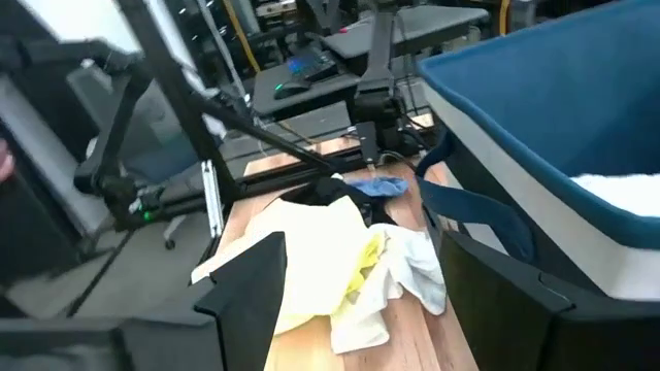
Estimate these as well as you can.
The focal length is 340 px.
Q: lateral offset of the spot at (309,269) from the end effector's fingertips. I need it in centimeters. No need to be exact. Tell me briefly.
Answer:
Around 5 centimetres to the left.
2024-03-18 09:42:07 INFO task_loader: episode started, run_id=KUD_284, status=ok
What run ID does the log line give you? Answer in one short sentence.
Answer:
The run ID in the log line is KUD_284.
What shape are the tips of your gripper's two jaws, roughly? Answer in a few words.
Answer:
Blocky, with flat, angular faces
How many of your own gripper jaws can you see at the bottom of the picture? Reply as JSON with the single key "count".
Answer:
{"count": 2}
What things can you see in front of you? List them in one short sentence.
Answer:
I can see a pile of cloth on a wooden surface, a blue and white fabric bin, black metal framing, a computer mouse and my gripper jaws.
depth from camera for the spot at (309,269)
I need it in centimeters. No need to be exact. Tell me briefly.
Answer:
About 44 centimetres from the camera.
